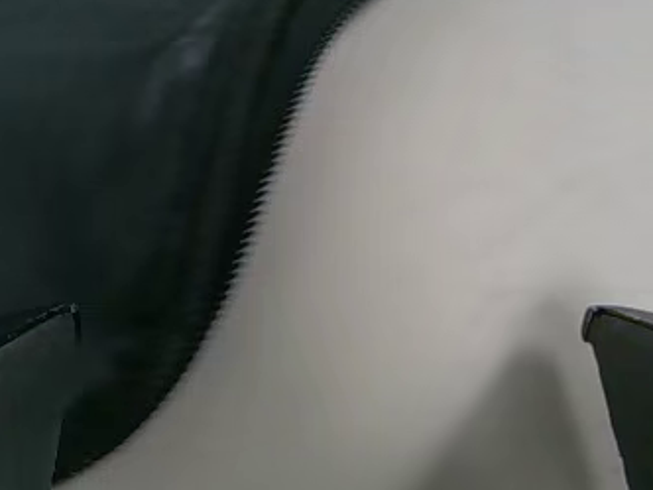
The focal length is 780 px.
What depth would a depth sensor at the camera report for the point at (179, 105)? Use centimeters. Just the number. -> 13.2
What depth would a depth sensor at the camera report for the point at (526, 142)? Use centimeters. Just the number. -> 13.4
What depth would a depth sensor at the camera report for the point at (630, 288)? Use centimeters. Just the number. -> 12.1
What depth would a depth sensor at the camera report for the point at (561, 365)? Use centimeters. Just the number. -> 11.7
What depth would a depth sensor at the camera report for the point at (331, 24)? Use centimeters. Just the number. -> 14.3
